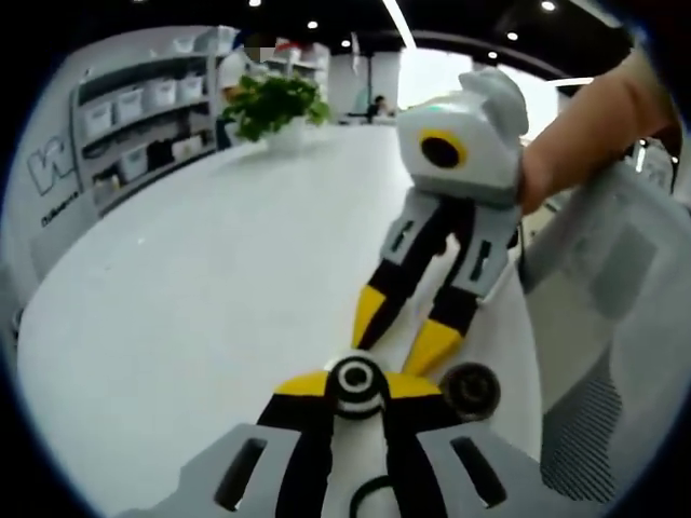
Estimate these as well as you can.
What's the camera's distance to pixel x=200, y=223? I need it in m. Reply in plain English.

It's roughly 0.324m from the lens.

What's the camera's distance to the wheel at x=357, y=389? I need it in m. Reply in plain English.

It's roughly 0.116m from the lens.

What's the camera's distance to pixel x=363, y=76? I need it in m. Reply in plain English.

It's roughly 3.264m from the lens.

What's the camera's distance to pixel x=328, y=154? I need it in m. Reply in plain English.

It's roughly 0.640m from the lens.

